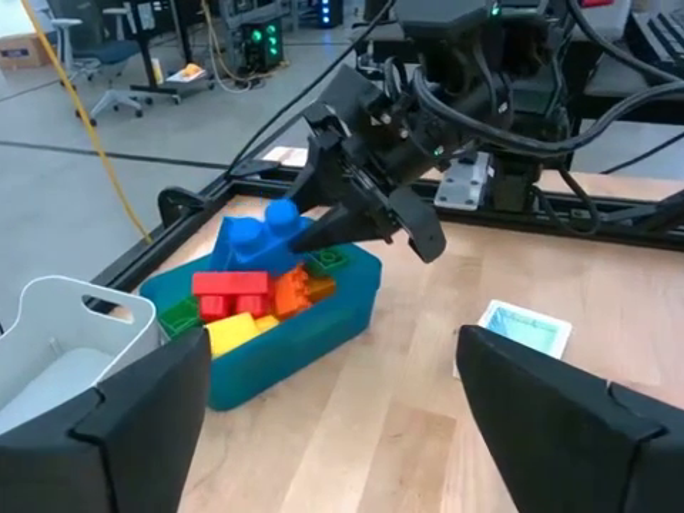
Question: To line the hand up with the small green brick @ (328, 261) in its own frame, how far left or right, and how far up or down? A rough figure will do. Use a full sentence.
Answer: The sideways and vertical offset from the gripper's axis to the small green brick @ (328, 261) is 3 cm right and 9 cm down.

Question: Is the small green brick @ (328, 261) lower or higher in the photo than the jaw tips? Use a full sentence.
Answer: In the photo, the small green brick @ (328, 261) appears higher than the jaw tips.

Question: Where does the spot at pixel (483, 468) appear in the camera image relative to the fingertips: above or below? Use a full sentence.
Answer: The spot at pixel (483, 468) appears below the fingertips in the camera image.

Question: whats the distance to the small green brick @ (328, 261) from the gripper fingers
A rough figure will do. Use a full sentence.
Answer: The distance separating the small green brick @ (328, 261) from the fingertips is 32 cm.

